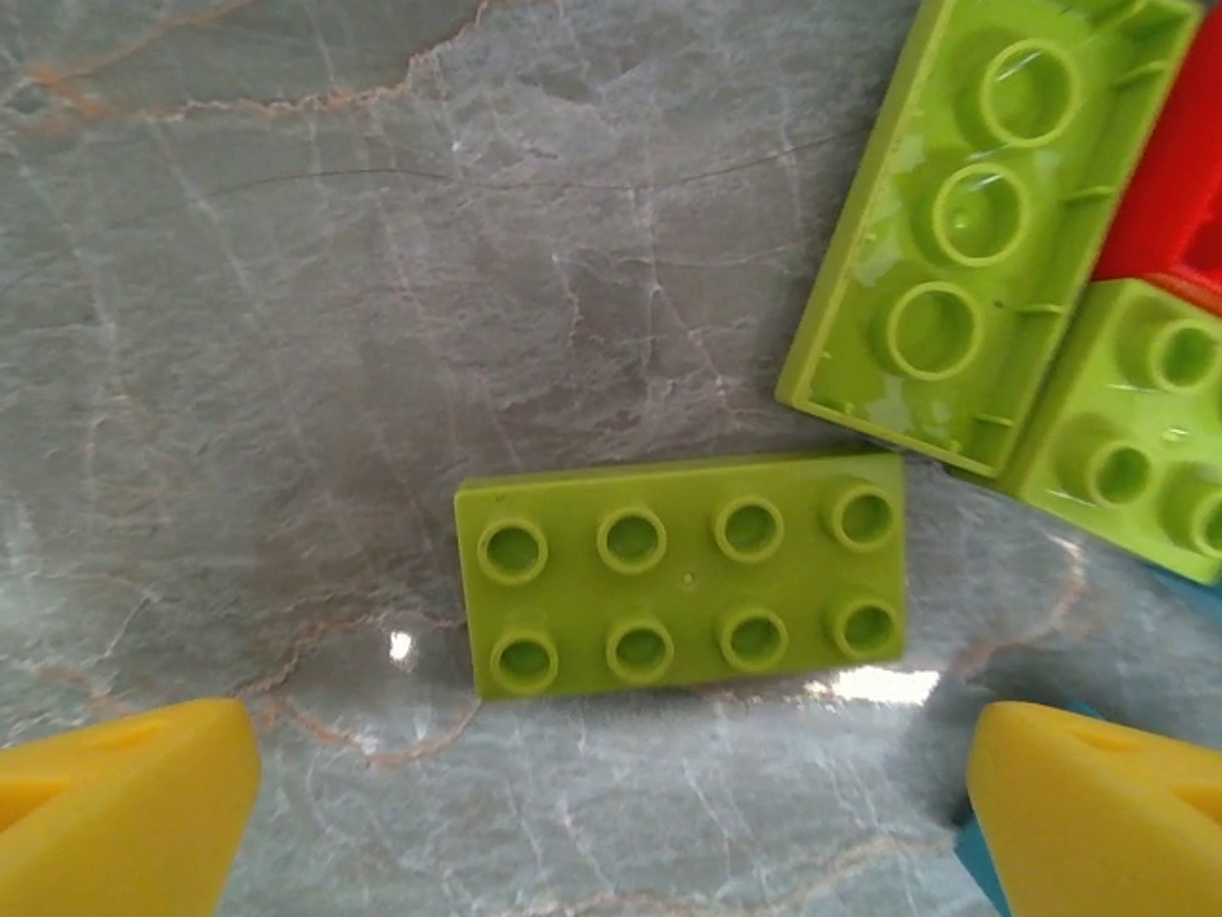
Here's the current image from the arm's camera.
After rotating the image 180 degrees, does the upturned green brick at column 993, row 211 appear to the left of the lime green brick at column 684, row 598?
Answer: yes
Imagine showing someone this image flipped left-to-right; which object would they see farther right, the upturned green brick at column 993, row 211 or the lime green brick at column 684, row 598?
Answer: the lime green brick
